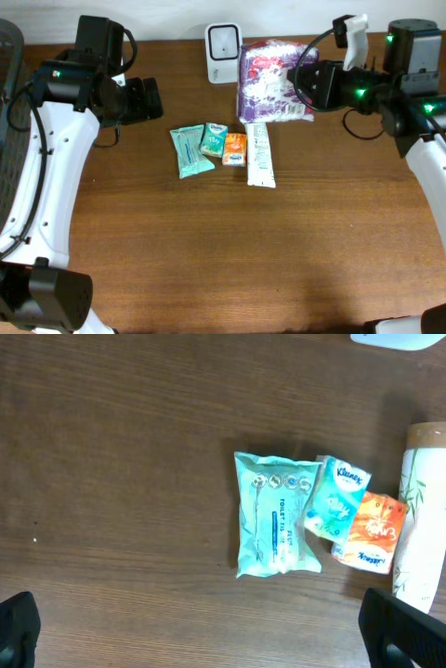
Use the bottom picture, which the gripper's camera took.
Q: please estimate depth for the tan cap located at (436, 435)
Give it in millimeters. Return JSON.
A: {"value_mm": 308}
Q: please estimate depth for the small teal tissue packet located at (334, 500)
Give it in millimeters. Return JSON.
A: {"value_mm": 312}
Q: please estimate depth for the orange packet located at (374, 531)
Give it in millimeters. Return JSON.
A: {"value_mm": 324}
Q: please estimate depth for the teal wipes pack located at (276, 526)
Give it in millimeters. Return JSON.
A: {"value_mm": 310}
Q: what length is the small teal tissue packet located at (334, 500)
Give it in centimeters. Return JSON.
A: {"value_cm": 7.5}
